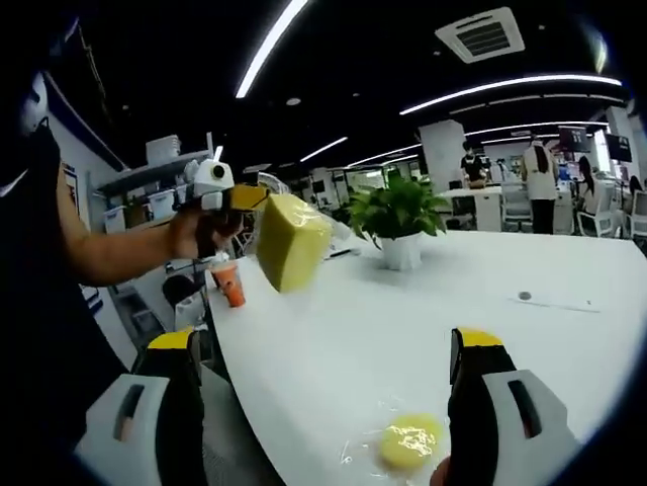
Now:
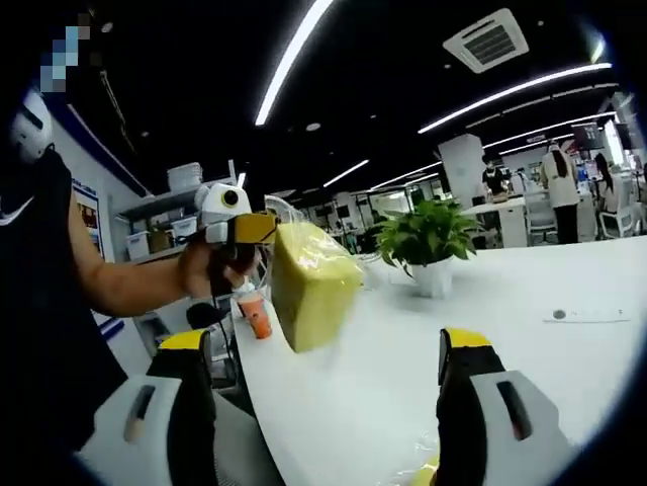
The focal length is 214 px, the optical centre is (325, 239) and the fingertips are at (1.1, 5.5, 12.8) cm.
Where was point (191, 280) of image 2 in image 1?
[180, 245]
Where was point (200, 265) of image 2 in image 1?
[189, 231]
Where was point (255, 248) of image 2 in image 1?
[241, 215]
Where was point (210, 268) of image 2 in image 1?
[198, 234]
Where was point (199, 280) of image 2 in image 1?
[188, 245]
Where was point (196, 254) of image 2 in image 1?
[186, 221]
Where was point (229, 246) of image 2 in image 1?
[222, 212]
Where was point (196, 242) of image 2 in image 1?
[187, 210]
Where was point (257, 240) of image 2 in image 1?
[248, 207]
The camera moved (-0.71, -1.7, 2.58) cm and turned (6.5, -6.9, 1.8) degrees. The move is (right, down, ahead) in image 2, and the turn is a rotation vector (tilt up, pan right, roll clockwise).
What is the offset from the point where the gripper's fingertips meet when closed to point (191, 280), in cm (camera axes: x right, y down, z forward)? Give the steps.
Match in image 1: (180, 245)
Lens distortion: too large to triangulate
Estimated depth ≈ 26.3 cm
Right of the camera ≈ -19.4 cm
Down from the camera ≈ 6.0 cm
From the fingertips = (right, down, depth) − fingertips = (-19.4, 6.0, 26.3) − (1.1, 5.5, 12.8) = (-20.5, 0.5, 13.5) cm
Between the fingers? no
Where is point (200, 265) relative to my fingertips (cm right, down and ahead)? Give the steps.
Match in image 1: (189, 231)
Lens distortion: too large to triangulate
Estimated depth ≈ 26.3 cm
Right of the camera ≈ -17.5 cm
Down from the camera ≈ 3.7 cm
From the fingertips = (right, down, depth) − fingertips = (-17.5, 3.7, 26.3) − (1.1, 5.5, 12.8) = (-18.6, -1.8, 13.5) cm
Between the fingers? no
